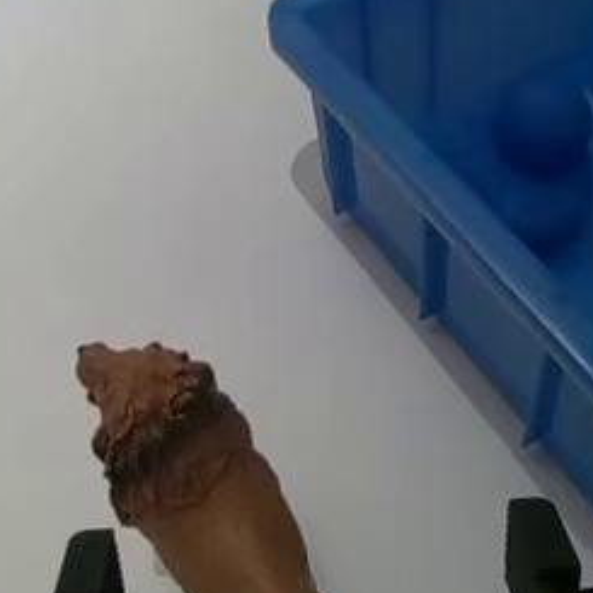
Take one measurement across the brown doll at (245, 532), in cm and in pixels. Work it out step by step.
Actual span ≈ 2.7 cm
Endpoints: (168, 572), (291, 509)
Span in the image = √((291 - 168)² + (572 - 509)²) = 138 px
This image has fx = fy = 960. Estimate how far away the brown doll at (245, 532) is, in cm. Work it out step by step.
Depth = focal length × actual span / span in the image = 960 × 2.7 / 138 = 18.8 cm
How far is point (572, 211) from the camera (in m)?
0.26
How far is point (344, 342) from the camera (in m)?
0.27
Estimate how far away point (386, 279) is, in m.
0.28
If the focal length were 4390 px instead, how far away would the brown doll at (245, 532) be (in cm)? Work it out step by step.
Depth = focal length × actual span / span in the image = 4390 × 2.7 / 138 = 85.9 cm
